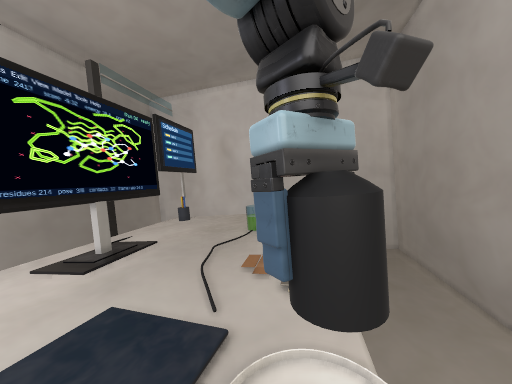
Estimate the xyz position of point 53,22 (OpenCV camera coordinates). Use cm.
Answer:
(-177.2, -148.3, 181.6)

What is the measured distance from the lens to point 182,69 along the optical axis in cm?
269.6

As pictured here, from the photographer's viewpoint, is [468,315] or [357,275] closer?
[357,275]

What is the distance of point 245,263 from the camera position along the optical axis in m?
0.794

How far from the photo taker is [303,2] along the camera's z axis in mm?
152

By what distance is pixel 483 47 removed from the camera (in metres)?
1.337

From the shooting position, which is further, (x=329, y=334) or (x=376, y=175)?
(x=376, y=175)

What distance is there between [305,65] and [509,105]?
1814mm

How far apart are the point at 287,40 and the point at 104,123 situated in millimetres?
1240

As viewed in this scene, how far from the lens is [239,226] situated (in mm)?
1544

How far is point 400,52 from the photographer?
103mm

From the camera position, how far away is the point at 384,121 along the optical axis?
9.034ft

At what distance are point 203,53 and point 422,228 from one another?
310.6 centimetres

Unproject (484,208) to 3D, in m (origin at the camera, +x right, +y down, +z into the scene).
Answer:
(1.563, 0.113, 1.420)

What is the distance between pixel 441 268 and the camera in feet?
6.333

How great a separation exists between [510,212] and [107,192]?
2320mm

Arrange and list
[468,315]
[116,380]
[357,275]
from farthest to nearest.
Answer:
[468,315] > [116,380] > [357,275]

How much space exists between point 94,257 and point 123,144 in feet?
2.026

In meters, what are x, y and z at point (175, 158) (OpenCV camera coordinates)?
(-0.896, -0.373, 2.309)

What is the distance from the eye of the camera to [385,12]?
202.4 cm

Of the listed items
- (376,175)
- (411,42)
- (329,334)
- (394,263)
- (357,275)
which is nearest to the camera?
(411,42)

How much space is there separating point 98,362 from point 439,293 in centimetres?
234.0
